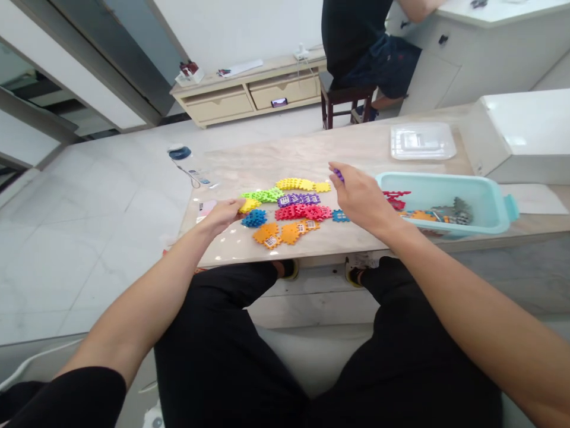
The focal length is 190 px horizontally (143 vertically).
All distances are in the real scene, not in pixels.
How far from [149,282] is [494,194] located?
26.28 inches

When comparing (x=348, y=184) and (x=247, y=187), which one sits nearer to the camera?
(x=348, y=184)

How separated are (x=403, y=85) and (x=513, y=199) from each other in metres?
1.03

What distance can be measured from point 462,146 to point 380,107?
2.931 ft

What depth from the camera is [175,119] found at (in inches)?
90.72

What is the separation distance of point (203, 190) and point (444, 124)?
96.6 cm

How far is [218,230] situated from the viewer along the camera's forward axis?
0.42 m

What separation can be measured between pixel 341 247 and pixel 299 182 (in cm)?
30.6

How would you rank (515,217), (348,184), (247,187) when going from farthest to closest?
(247,187)
(515,217)
(348,184)

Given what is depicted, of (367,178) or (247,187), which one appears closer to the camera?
(367,178)

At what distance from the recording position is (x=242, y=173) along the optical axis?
75.2 centimetres

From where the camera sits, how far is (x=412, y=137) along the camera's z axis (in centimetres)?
66.8

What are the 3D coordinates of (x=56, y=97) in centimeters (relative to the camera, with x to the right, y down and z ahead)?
(-233.2, -157.0, 191.9)

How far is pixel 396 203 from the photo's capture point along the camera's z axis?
20.93 inches

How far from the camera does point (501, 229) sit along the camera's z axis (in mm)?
345

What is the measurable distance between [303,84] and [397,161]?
1454mm

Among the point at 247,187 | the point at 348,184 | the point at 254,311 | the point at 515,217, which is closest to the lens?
the point at 348,184

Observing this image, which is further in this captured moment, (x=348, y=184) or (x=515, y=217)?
(x=515, y=217)

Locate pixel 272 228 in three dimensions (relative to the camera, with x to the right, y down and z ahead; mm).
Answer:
(-40, 57, 575)

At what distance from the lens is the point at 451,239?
445 millimetres

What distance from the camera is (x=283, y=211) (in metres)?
0.59

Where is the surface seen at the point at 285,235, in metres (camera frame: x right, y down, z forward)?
(0.002, 0.080, 0.545)

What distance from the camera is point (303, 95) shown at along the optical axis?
1569 millimetres
